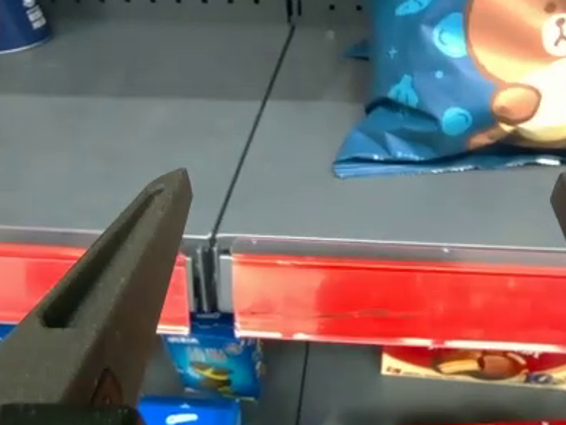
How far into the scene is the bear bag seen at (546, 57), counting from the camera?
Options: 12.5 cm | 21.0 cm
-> 21.0 cm
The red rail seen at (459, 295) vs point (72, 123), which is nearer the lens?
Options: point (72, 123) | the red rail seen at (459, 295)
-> the red rail seen at (459, 295)
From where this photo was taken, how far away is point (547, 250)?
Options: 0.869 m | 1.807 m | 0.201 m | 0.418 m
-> 0.201 m
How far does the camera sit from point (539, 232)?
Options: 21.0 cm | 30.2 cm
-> 21.0 cm
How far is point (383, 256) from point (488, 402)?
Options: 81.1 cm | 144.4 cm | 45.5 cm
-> 45.5 cm
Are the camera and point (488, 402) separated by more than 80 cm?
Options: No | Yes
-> No
